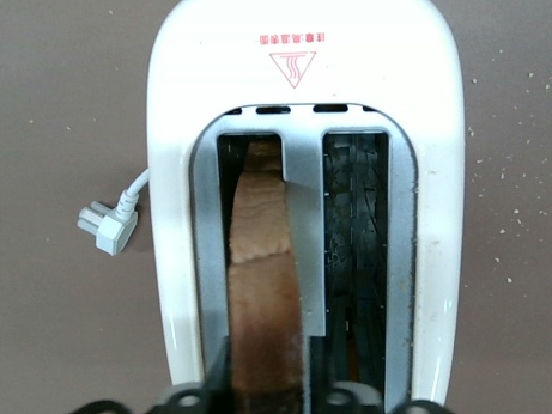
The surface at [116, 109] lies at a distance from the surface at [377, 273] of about 0.239 metres.
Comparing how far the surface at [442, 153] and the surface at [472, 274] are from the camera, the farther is the surface at [472, 274].
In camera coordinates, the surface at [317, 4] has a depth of 0.163 metres.
